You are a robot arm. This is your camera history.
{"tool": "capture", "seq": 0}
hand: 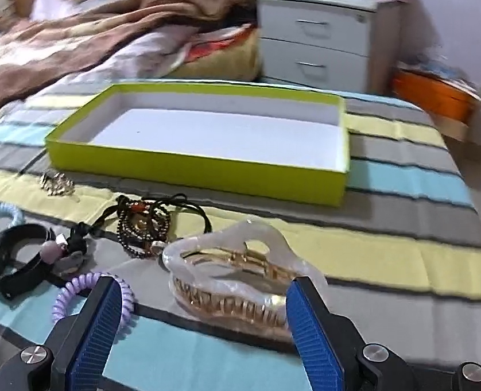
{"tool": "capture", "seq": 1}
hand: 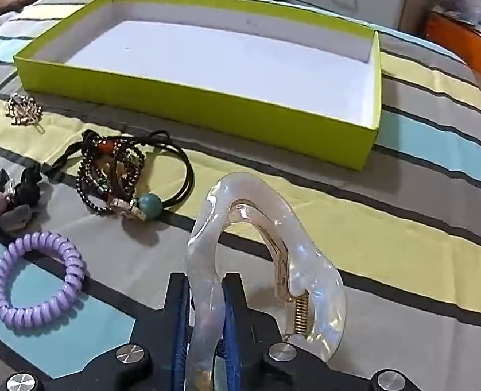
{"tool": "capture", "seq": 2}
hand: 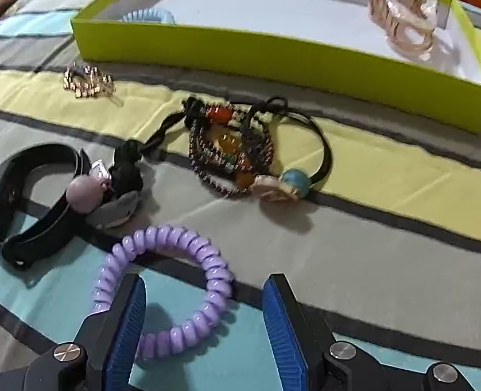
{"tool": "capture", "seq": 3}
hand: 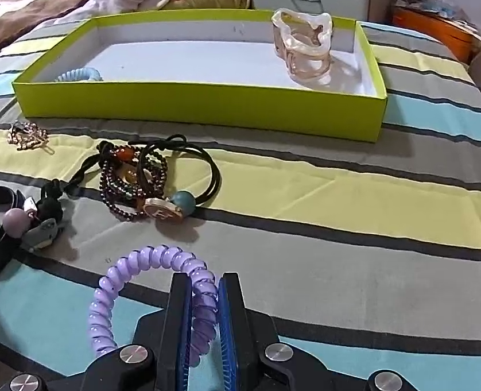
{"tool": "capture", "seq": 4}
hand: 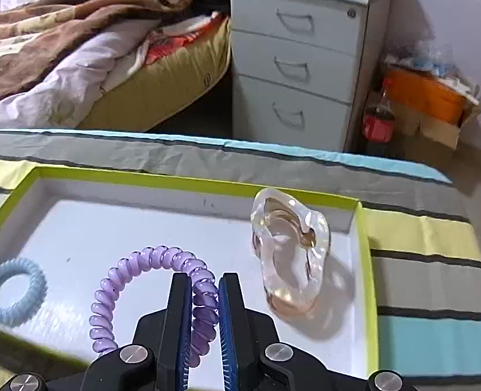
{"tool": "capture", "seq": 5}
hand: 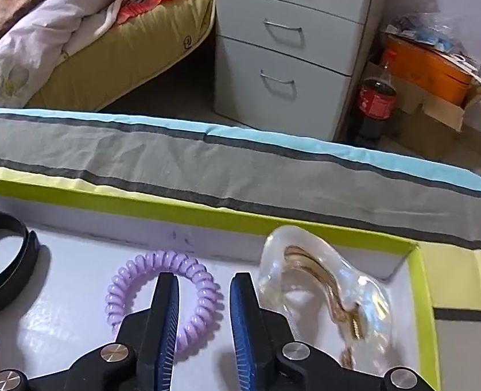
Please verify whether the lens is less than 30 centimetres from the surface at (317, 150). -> yes
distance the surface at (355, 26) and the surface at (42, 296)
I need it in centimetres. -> ~78.7 centimetres
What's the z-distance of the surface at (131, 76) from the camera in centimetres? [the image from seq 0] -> ~78.7 centimetres
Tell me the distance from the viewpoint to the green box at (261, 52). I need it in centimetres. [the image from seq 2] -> ~18.4 centimetres
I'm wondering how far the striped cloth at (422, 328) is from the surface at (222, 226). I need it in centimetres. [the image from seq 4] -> ~17.1 centimetres
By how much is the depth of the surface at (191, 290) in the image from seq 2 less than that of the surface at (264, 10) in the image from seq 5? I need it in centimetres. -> 65.1 centimetres
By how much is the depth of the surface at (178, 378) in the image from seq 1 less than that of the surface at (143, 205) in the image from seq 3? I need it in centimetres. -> 9.9 centimetres
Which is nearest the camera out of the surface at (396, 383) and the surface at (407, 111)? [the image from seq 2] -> the surface at (396, 383)
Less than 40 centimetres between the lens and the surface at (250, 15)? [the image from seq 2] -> yes
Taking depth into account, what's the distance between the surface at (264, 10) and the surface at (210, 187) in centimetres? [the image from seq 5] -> ~72.8 centimetres
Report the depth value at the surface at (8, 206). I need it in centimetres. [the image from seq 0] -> ~26.2 centimetres
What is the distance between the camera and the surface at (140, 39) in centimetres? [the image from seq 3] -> ~33.8 centimetres
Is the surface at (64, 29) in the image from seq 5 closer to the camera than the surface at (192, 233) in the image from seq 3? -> no
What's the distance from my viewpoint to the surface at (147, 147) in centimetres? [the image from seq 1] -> ~21.4 centimetres
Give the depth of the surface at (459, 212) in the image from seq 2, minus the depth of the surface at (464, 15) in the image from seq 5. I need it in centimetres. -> -72.4 centimetres
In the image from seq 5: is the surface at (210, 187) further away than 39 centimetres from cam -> no
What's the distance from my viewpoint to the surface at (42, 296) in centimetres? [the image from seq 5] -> ~15.0 centimetres
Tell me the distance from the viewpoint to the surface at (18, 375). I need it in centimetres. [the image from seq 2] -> ~6.6 centimetres
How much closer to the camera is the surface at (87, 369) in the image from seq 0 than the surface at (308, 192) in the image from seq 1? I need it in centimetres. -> 12.2 centimetres
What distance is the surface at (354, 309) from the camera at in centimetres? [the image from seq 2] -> ~12.3 centimetres
